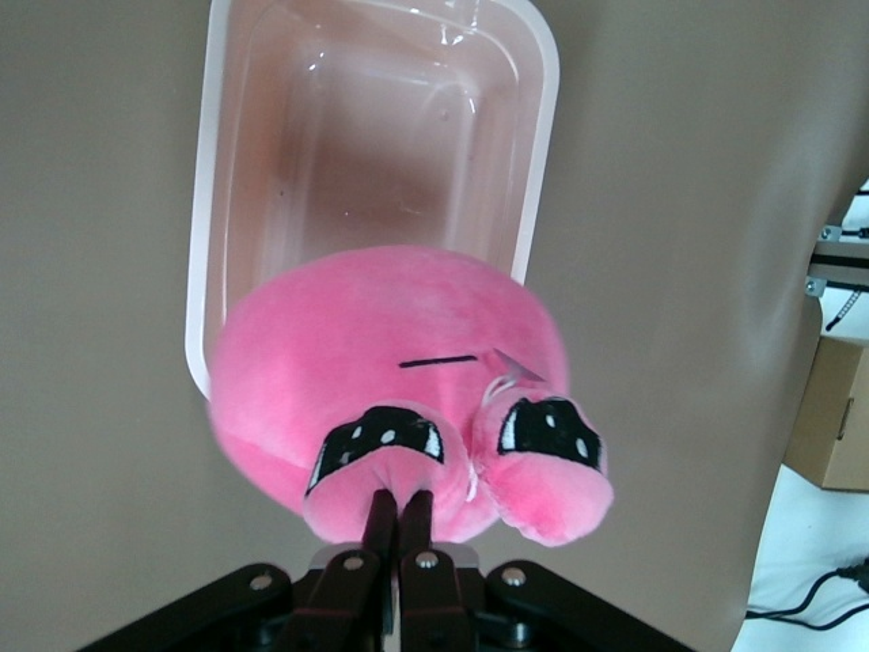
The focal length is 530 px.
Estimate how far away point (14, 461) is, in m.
0.502
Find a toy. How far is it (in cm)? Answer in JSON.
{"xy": [402, 370], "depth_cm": 22.0}
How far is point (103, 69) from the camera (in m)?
0.445
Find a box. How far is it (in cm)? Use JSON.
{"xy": [828, 448], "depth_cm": 58.8}
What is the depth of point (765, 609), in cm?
68.1
